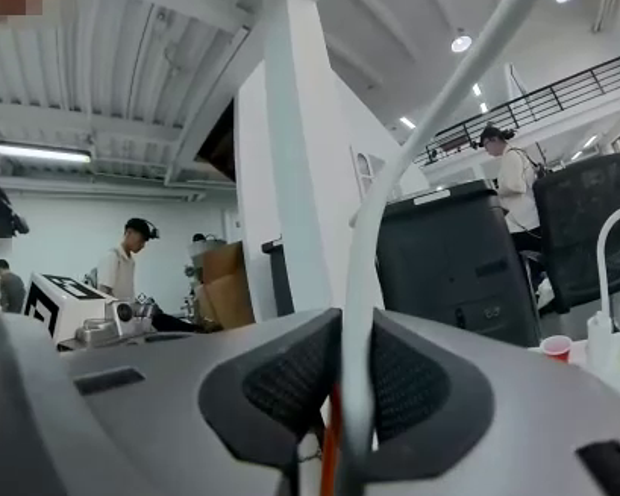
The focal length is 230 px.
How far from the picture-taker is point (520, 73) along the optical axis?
300.4cm

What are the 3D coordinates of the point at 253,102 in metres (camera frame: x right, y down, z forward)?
(-0.520, -1.183, 1.691)

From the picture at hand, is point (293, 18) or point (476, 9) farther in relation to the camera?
point (476, 9)

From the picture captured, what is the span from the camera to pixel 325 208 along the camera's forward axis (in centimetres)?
71.0

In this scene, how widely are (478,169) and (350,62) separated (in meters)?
4.045

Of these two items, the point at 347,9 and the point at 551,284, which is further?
the point at 347,9

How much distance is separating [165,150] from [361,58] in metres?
4.876

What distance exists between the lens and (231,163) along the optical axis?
2.937m

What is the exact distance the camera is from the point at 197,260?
2338 mm

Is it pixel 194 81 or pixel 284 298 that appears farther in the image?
pixel 194 81

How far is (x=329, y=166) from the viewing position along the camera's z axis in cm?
75.3

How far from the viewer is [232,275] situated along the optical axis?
1683mm

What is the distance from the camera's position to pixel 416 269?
0.796 m

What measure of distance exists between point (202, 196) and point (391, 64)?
5.518 metres

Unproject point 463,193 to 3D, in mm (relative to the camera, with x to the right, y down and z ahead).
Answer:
(514, -168, 648)

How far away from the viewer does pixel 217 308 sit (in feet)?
5.259

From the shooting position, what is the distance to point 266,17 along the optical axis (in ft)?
2.885

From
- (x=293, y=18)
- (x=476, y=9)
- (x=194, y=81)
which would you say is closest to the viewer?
(x=293, y=18)

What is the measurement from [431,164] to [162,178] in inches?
219.31

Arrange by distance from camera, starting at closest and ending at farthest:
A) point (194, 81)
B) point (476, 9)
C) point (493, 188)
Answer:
point (493, 188) < point (194, 81) < point (476, 9)

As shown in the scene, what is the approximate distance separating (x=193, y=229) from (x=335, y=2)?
5.121m

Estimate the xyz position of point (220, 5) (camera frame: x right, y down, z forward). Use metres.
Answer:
(-0.693, -1.500, 0.975)

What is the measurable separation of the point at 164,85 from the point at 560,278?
3153 mm
